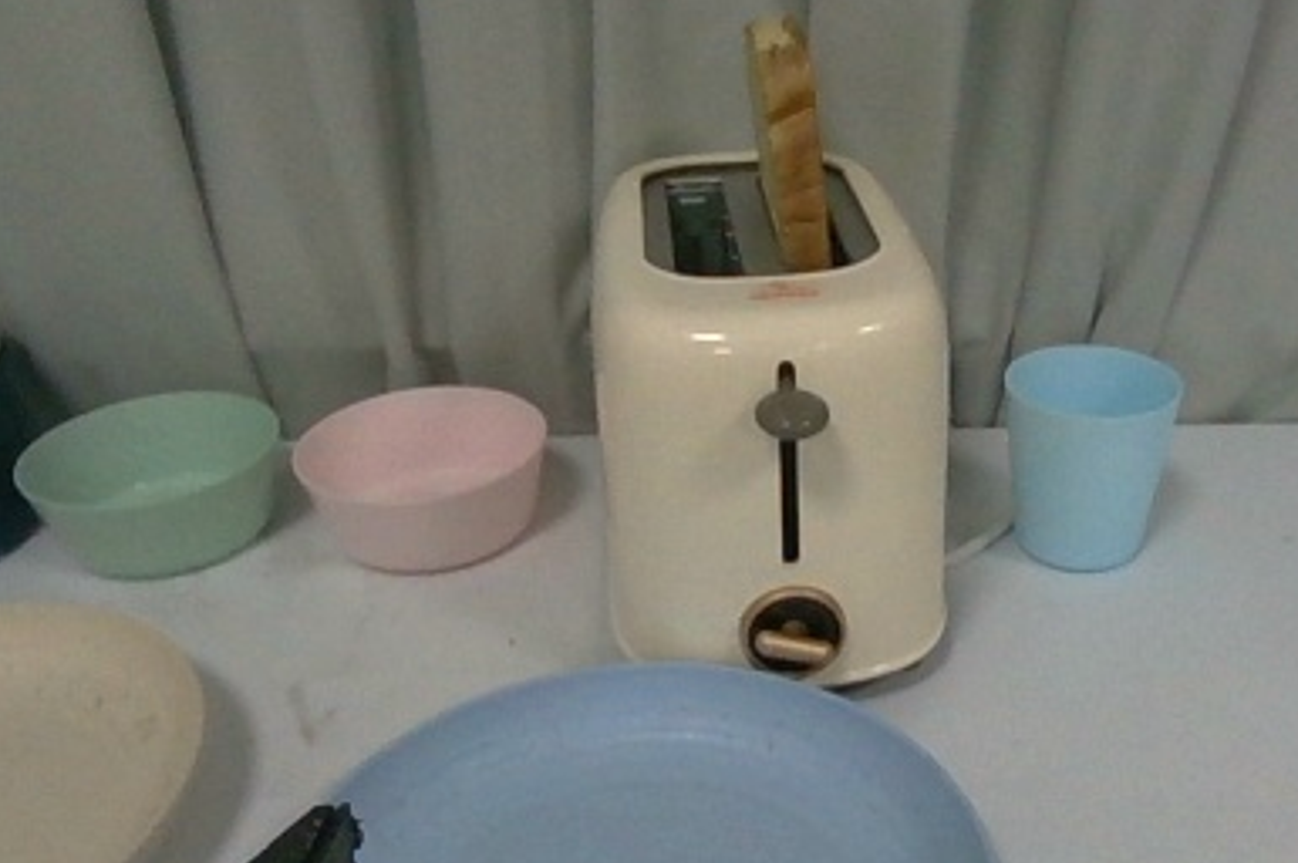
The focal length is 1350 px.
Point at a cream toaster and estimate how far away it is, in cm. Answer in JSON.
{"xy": [777, 402], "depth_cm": 44.5}
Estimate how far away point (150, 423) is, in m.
0.678
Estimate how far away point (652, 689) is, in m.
0.502
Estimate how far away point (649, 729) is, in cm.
49.8
